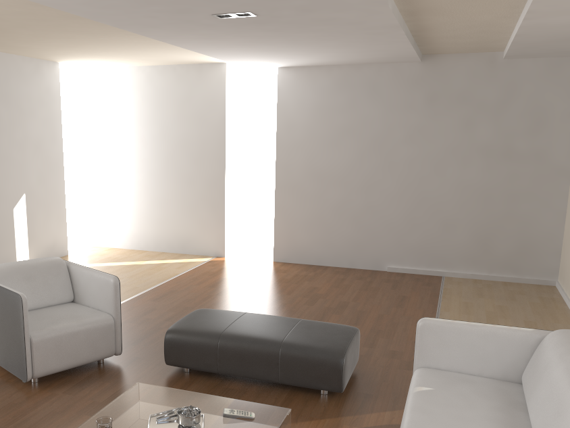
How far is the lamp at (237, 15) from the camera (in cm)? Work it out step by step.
Endpoints: (216, 16), (255, 14)
Physical span ≈ 28.1 cm
Apparent span = √((255 − 216)² + (16 − 14)²) = 39 px
Focal length ≈ 600 px
Depth = focal length × physical span / apparent span = 600 × 28.1 / 39 = 432.3 cm
